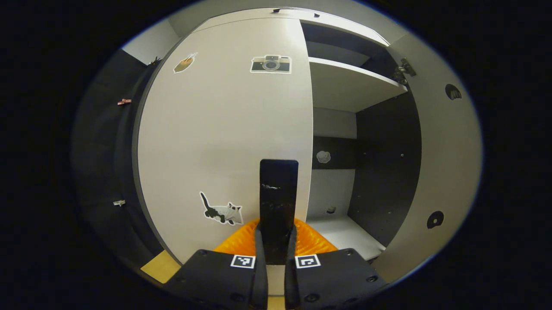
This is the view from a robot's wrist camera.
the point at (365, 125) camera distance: 0.370m.
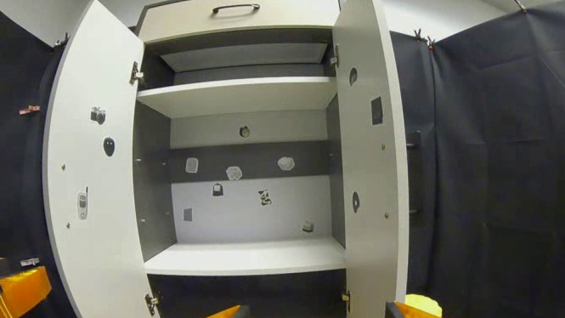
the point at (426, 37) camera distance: 1.169m.
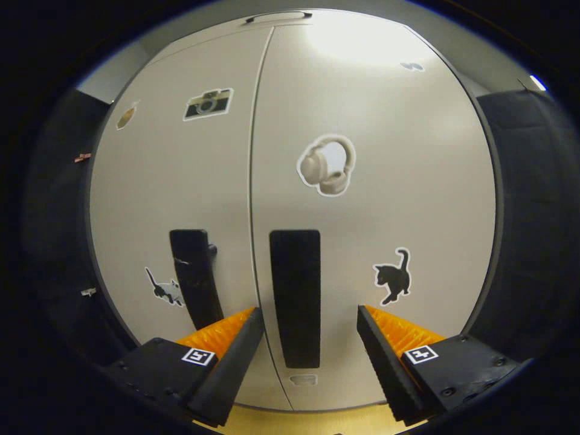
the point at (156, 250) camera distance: 0.159m.
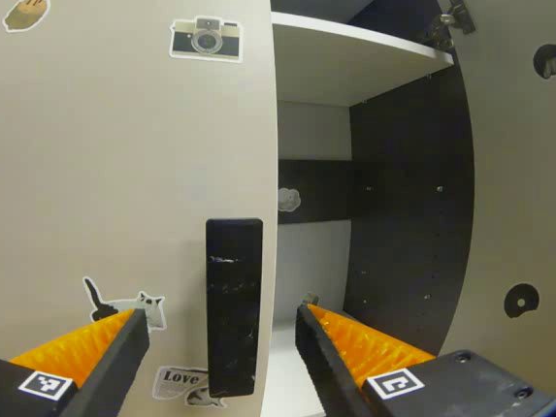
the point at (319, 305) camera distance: 0.581m.
